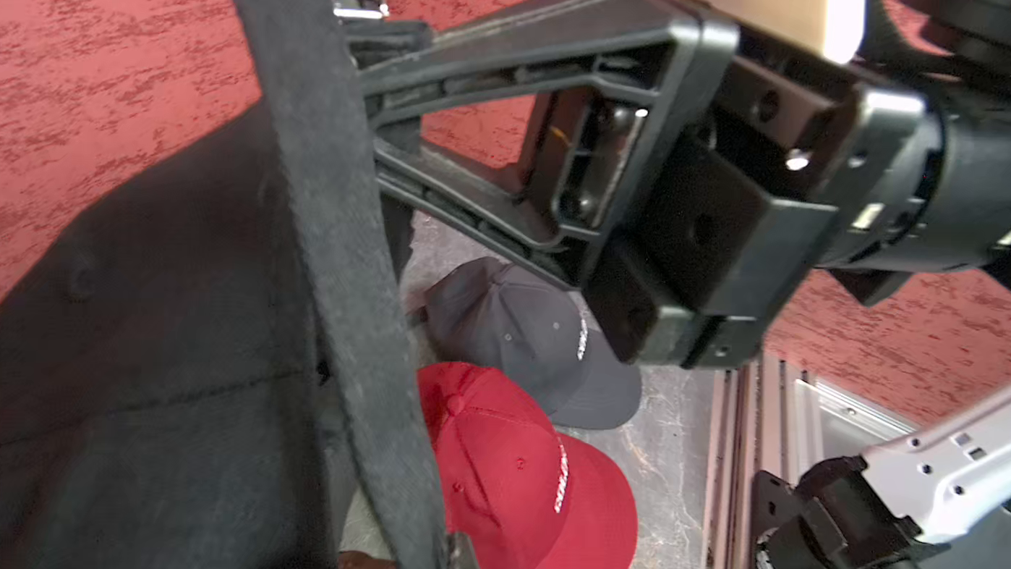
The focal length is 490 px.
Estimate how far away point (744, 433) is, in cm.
59.5
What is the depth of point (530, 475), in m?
0.39
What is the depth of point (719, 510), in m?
0.52
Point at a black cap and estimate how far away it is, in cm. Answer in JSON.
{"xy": [502, 321], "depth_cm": 52.1}
